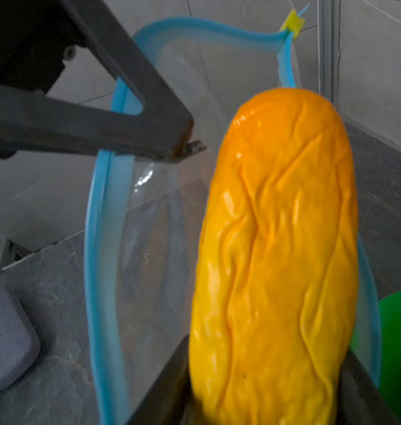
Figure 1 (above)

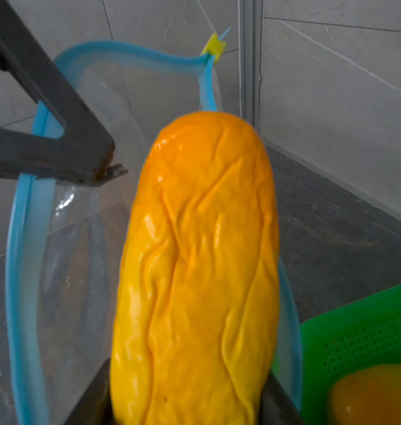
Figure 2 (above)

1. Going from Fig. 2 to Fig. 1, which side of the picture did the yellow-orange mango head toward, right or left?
right
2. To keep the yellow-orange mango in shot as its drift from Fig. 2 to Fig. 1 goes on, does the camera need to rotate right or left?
right
